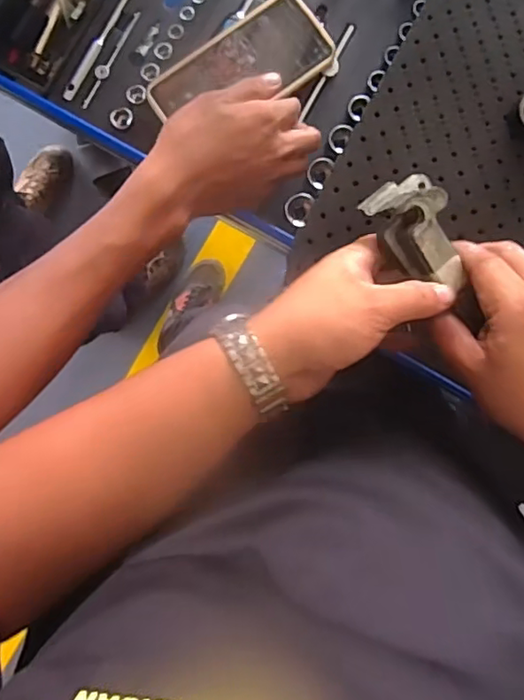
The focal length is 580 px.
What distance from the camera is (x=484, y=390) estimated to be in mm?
355

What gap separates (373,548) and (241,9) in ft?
1.533

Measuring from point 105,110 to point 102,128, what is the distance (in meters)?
0.020

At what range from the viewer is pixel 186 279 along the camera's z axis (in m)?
1.347

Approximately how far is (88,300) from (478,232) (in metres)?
0.291

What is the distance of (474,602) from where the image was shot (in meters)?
0.290

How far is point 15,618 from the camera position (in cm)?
33.1

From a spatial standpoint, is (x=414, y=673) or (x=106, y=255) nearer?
(x=414, y=673)

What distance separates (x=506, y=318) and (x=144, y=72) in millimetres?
381

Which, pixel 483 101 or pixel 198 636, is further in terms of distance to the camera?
pixel 483 101

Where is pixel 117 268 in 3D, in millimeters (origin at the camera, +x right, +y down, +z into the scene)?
(-98, -57, 384)

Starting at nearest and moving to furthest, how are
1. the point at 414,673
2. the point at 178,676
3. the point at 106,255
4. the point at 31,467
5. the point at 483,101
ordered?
the point at 178,676 < the point at 414,673 < the point at 31,467 < the point at 106,255 < the point at 483,101

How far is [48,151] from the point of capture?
1300mm

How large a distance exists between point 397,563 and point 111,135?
410mm

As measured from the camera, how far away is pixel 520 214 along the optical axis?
43.9cm

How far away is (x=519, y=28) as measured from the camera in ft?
1.403

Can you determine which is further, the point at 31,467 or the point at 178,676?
the point at 31,467

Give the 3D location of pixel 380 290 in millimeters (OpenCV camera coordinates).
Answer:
(69, -38, 343)

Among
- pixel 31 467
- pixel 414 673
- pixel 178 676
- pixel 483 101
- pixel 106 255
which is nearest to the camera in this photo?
pixel 178 676

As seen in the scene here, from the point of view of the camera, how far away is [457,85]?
0.430 meters

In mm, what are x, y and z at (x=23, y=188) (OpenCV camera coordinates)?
(-553, -378, 1280)

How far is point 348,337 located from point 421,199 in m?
0.101

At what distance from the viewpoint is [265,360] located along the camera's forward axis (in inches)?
13.21
